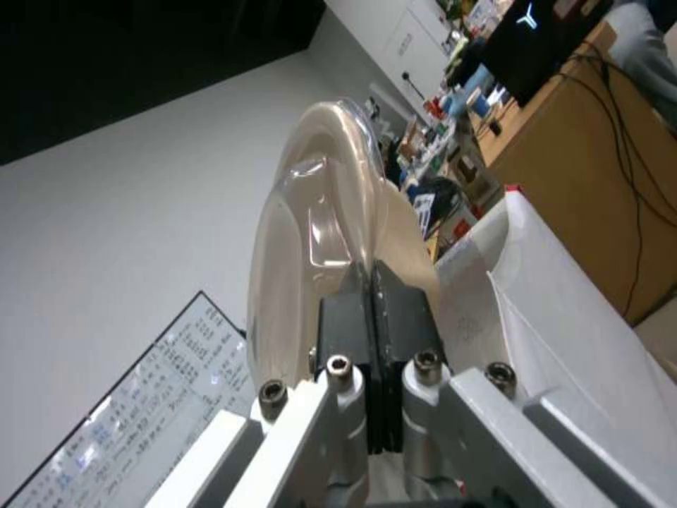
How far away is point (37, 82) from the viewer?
2941mm

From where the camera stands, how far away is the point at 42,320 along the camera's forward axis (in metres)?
2.229

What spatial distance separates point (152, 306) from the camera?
2667 millimetres

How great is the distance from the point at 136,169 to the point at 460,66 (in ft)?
9.367

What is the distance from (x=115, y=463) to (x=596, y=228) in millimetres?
2581

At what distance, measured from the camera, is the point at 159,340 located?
252.6 cm

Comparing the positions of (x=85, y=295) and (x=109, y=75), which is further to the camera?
(x=109, y=75)

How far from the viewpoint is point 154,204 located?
122.39 inches

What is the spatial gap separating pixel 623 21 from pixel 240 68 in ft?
15.442

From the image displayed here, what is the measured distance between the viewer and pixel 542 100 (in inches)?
46.03

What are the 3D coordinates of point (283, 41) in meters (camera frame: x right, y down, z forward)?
(-0.942, -2.836, 6.050)

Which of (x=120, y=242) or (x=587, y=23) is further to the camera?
(x=120, y=242)

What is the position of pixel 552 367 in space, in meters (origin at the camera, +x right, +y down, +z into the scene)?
(0.118, 0.046, 0.187)

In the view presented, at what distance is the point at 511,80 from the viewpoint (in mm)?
1280

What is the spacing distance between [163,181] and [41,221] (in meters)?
0.982

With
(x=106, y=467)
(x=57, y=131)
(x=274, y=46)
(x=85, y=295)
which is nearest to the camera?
(x=106, y=467)

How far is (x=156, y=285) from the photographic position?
276.5 cm

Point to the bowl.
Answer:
(317,233)
